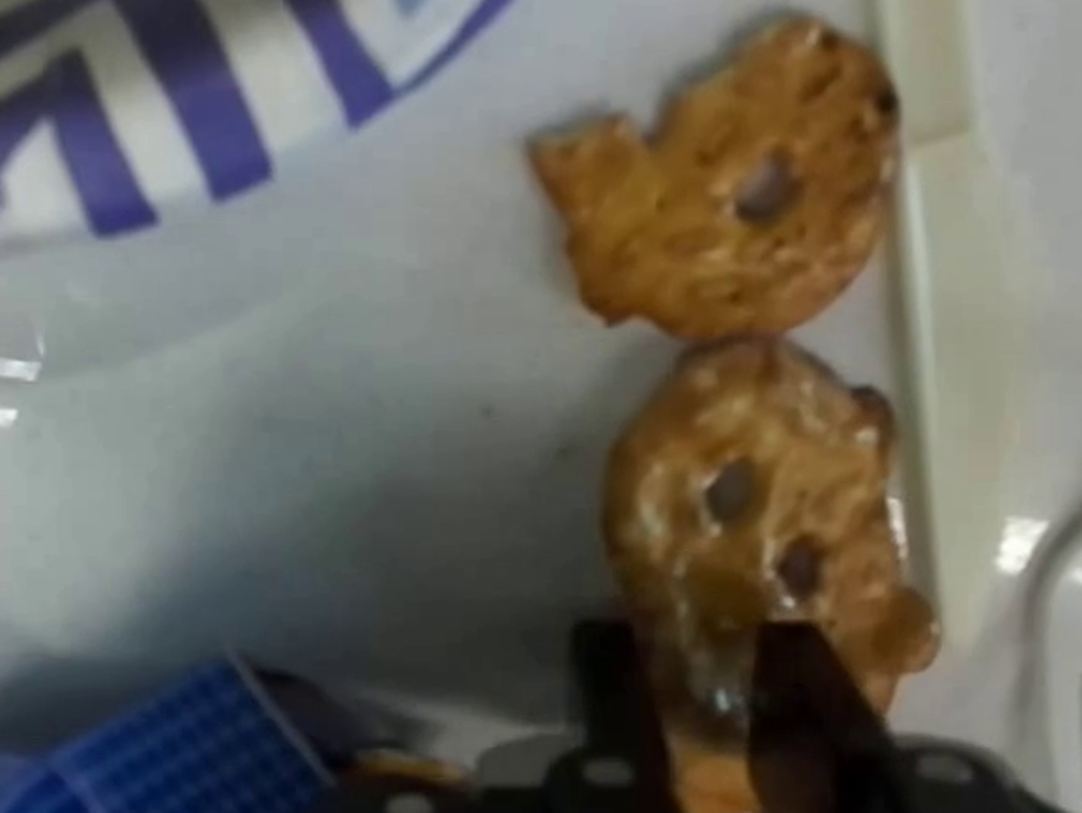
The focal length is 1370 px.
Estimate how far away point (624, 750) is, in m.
0.136
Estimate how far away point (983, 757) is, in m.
0.132
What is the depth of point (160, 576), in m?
0.167
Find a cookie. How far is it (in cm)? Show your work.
Location: (727, 214)
Edge pixels: (578, 277), (900, 118)
Size in the image = √((900 − 578)² + (277 − 118)²) = 359 px
Actual size ≈ 4.2 cm
Distance = focal length × actual size ÷ size in the image = 1370 × 4.2 ÷ 359 = 16.0 cm
